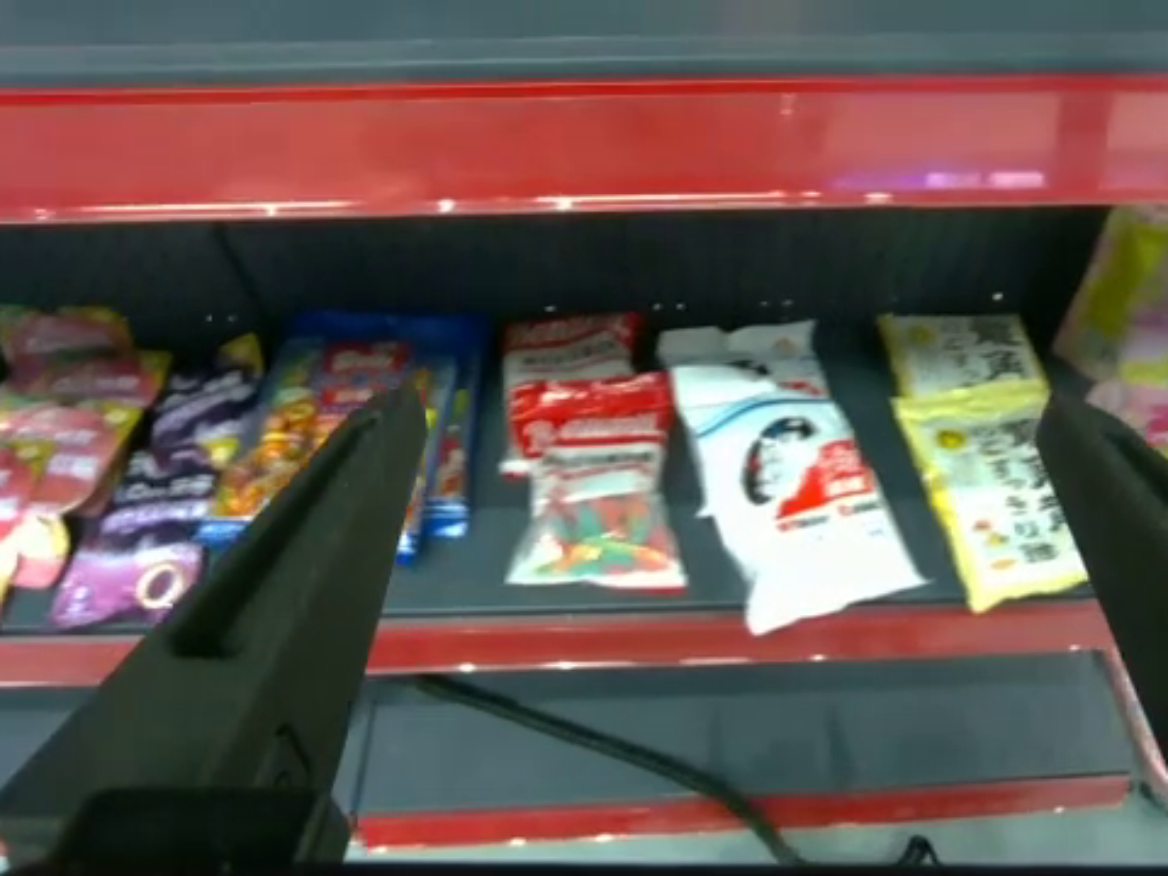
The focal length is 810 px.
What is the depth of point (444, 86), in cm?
23.6
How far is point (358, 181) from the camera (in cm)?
24.9
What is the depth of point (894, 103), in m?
0.241
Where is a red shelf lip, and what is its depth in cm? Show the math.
Pixel: (276, 149)
Edge pixels: (677, 82), (679, 208)
Size in the image = √((679 - 677)² + (208 - 82)²) = 126 px
True size ≈ 3.8 cm
Depth = focal length × true size / size in the image = 810 × 3.8 / 126 = 24.4 cm
